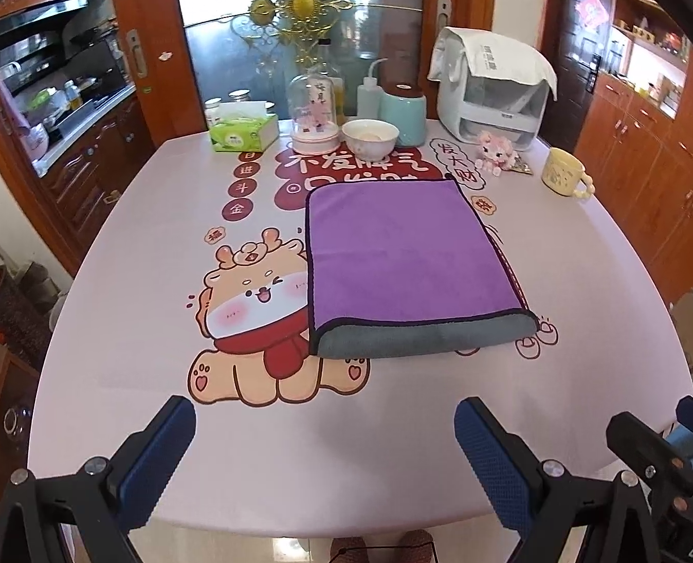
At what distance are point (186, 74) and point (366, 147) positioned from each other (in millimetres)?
548

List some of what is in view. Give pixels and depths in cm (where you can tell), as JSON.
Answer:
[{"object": "plush toy", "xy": [496, 150], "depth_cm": 58.6}, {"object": "tissue box", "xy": [244, 135], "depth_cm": 61.7}, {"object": "yellow mug", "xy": [565, 171], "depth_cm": 55.2}, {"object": "pink table", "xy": [581, 292], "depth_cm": 42.3}, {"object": "white bowl", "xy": [370, 135]}, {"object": "teal canister", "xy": [403, 112], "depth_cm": 59.8}]

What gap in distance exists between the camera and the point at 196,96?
69.1cm

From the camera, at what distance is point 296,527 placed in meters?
0.231

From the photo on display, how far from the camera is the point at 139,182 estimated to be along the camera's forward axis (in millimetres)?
610

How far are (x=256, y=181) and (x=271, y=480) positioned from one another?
510 millimetres

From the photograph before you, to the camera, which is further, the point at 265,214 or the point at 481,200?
the point at 481,200

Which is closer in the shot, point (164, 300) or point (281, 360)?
point (281, 360)

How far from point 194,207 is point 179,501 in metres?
0.481

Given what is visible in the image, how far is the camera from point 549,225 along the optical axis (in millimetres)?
523

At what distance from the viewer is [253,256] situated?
17.54 inches

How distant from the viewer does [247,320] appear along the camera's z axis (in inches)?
14.81

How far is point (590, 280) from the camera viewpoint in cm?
44.0

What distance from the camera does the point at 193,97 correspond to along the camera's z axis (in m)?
0.690

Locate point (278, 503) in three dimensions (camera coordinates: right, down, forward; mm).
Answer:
(-62, 213, 245)

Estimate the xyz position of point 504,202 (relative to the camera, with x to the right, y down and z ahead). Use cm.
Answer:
(31.2, -16.1, 55.8)

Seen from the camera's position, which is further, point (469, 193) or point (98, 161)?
point (98, 161)

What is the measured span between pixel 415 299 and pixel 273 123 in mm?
536
